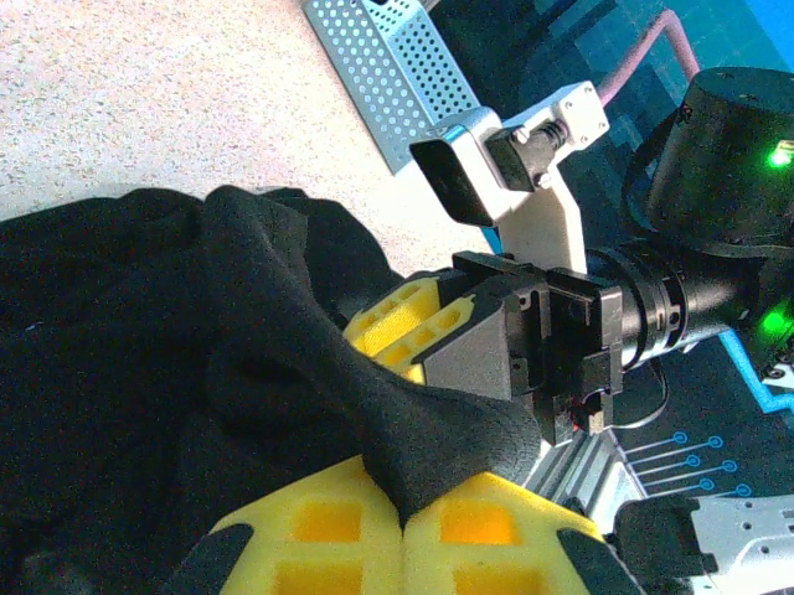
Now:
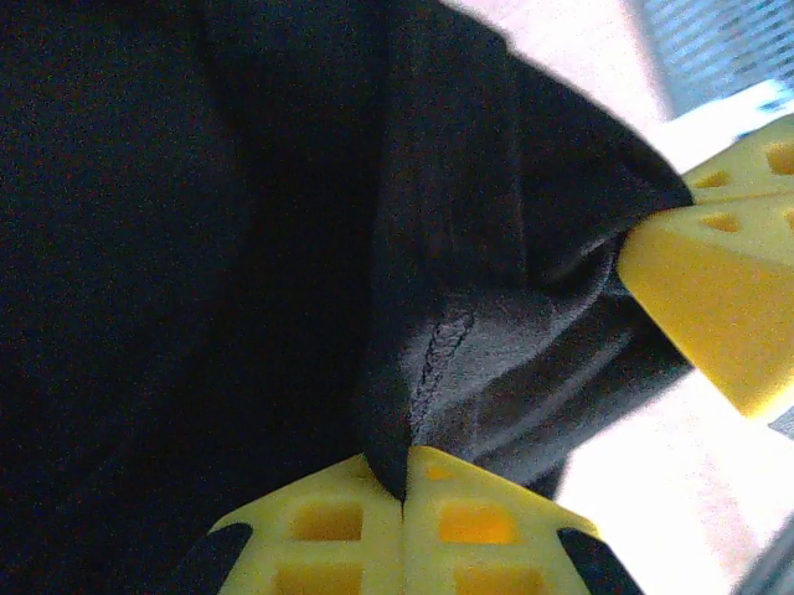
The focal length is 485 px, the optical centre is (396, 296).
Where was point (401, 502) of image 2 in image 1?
on the gripper
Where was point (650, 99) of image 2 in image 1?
[374, 162]
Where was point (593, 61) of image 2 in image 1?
[316, 138]
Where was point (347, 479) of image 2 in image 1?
on the gripper
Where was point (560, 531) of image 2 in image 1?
on the gripper
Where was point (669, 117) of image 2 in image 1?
[392, 173]
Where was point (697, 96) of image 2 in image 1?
[406, 156]
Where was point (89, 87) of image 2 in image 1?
out of view
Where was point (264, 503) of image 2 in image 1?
on the gripper
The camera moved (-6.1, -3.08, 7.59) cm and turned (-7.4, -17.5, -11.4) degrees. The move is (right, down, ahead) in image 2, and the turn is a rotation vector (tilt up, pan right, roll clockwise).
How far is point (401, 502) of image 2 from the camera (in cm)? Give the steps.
In image 1: it moves with the camera, so can't triangulate
Depth by eye ~ 7.0 cm
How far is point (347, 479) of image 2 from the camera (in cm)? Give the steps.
In image 1: it moves with the camera, so can't triangulate
Depth by eye ~ 7.7 cm
